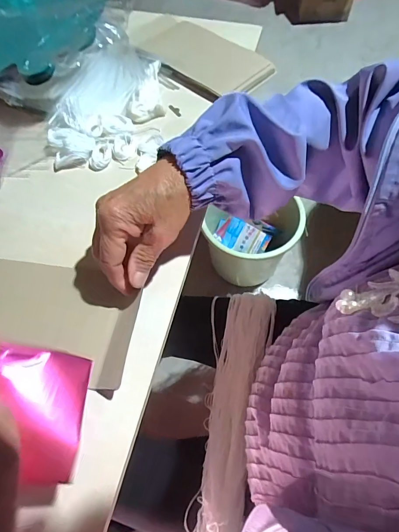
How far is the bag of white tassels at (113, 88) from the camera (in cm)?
45.1
